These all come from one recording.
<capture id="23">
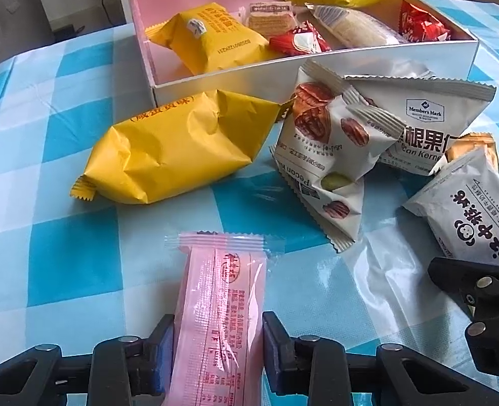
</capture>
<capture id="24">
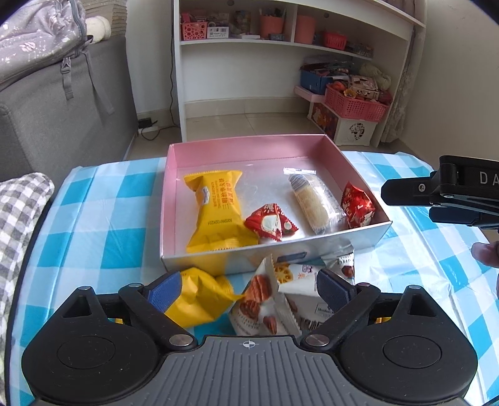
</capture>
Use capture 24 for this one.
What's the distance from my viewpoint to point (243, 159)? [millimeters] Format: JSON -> {"estimate_mm": 361}
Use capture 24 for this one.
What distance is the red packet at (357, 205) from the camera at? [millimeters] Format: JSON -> {"estimate_mm": 260}
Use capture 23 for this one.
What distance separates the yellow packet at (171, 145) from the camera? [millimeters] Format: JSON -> {"estimate_mm": 177}
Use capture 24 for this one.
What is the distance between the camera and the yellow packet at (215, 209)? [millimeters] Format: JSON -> {"estimate_mm": 239}
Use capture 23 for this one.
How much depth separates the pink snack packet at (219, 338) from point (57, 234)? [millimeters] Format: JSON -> {"estimate_mm": 69}
